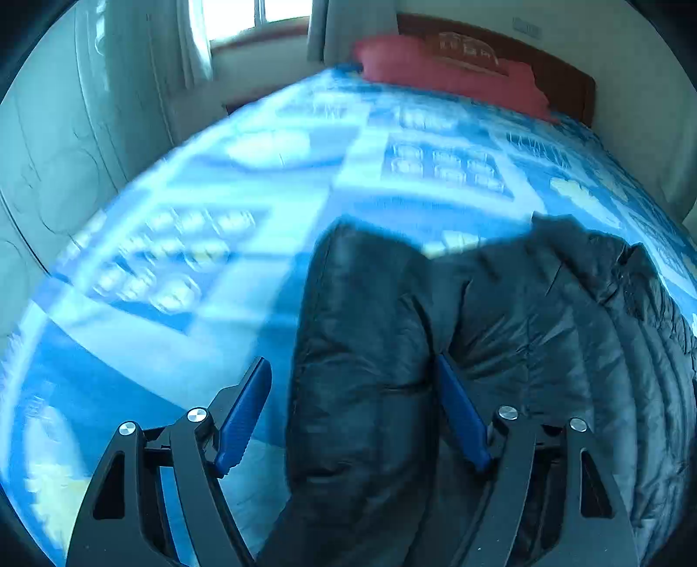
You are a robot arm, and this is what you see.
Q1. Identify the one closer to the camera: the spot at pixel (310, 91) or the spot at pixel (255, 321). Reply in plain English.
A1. Measured from the camera, the closer of the spot at pixel (310, 91) and the spot at pixel (255, 321) is the spot at pixel (255, 321).

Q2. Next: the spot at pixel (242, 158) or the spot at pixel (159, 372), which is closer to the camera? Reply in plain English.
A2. In this photo, of the spot at pixel (242, 158) and the spot at pixel (159, 372), the one closer to the camera is the spot at pixel (159, 372).

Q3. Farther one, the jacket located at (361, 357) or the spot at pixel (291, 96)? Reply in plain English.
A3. When the jacket located at (361, 357) and the spot at pixel (291, 96) are compared by camera distance, the farther is the spot at pixel (291, 96).

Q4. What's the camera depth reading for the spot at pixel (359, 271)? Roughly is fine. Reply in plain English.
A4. The estimated depth of the spot at pixel (359, 271) from the camera is 125 mm.

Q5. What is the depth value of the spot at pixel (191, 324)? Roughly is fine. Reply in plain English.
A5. Along the camera's viewing axis, the spot at pixel (191, 324) is 142 mm out.

